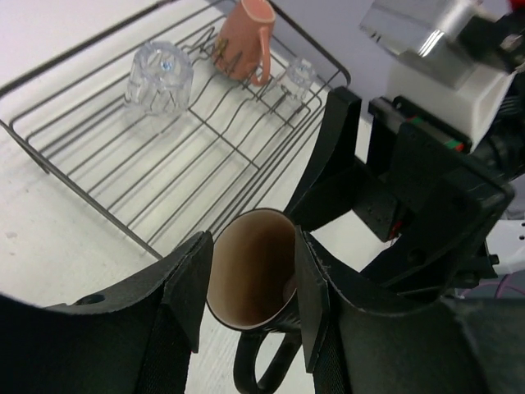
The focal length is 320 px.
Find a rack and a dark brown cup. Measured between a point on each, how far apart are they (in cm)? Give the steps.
Rack: at (166, 180), depth ~ 43.6 cm
Dark brown cup: at (252, 289), depth ~ 21.3 cm
Offset across the image ~ 15.4 cm
Depth offset = 43.6 - 21.3 = 22.3 cm
Total distance = sqrt(offset across the image**2 + depth offset**2) = sqrt(15.4**2 + 22.3**2) = 27.1 cm
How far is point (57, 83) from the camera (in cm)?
42.3
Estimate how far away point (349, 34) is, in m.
0.59
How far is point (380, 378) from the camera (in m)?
0.06
